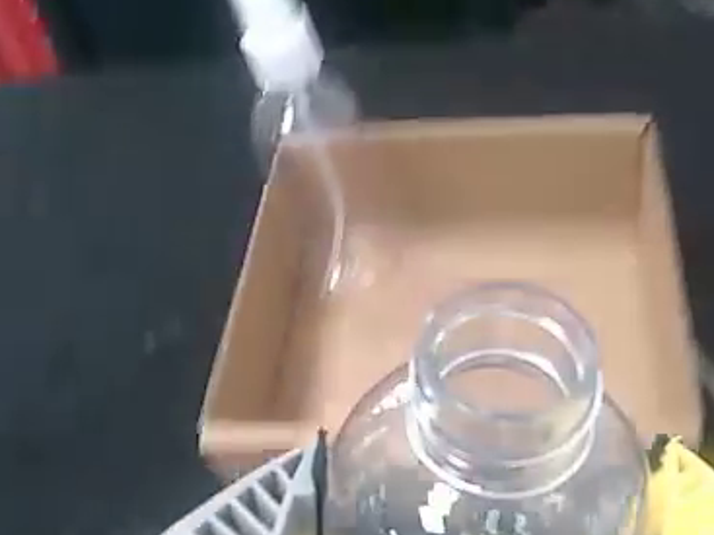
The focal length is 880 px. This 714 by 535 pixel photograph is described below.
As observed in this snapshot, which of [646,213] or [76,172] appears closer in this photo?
[646,213]

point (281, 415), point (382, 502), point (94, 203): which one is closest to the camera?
point (382, 502)

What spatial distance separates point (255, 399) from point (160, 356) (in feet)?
0.20

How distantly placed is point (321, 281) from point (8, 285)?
0.15 m

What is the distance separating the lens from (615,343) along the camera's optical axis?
0.34 meters

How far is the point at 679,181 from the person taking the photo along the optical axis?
391 mm

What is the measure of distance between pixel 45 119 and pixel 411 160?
0.23m

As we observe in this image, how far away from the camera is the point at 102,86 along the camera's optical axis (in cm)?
51.0

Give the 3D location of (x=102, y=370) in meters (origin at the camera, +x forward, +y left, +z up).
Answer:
(0.380, 0.106, -0.043)

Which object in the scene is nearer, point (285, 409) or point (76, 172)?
point (285, 409)

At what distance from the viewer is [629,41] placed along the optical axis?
0.46m

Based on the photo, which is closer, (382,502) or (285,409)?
(382,502)

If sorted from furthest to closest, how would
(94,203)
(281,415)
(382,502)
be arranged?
1. (94,203)
2. (281,415)
3. (382,502)

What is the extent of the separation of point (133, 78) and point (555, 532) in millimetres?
450

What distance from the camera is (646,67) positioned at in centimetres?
44.4

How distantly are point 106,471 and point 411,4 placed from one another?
0.48 m

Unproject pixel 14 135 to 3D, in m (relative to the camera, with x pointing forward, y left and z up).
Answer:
(0.495, 0.183, 0.071)

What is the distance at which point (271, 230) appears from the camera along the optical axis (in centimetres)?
36.6

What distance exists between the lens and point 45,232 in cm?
44.1

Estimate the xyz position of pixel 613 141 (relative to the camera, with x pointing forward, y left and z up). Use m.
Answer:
(0.354, -0.104, 0.051)

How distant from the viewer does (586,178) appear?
0.37m

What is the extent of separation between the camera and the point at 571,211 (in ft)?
1.25

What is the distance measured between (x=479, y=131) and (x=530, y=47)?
12.9 cm
